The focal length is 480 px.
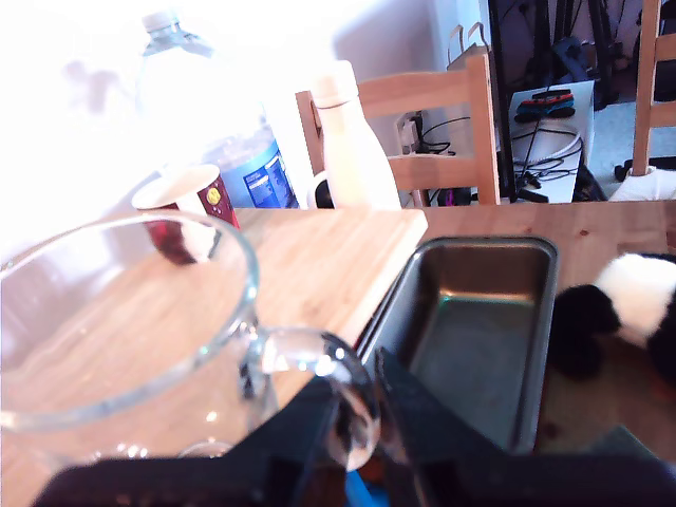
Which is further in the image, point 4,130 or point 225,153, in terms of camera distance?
point 225,153

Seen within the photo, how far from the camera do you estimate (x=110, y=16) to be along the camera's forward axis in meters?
0.55

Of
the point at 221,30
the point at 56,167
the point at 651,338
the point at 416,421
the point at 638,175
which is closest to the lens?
the point at 416,421

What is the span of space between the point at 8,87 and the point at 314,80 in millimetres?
301

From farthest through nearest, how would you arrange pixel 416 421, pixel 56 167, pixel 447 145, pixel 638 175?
pixel 447 145, pixel 638 175, pixel 56 167, pixel 416 421

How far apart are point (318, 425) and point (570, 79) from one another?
2.79 metres

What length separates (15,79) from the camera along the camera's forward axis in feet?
1.54

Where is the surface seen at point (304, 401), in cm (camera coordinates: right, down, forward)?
(-0.9, 2.9, 10.0)

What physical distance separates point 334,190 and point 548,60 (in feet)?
8.96

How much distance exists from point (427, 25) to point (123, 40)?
105.7 cm

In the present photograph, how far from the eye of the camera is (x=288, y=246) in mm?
456

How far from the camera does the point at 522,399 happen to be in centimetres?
38.4

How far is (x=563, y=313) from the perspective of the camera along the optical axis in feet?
1.38

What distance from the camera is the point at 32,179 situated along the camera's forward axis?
0.50 meters

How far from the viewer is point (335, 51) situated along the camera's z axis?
994 mm

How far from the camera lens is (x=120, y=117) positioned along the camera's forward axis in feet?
1.85

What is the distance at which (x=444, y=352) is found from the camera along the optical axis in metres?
0.48

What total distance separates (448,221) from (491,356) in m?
0.27

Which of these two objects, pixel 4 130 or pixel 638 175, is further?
pixel 638 175

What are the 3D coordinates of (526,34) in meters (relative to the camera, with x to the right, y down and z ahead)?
(1.121, -1.457, 3.055)

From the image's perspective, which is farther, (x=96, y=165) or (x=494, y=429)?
(x=96, y=165)

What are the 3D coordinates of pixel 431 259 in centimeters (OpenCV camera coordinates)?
(9.1, -0.4, 53.2)

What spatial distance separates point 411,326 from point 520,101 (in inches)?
66.80
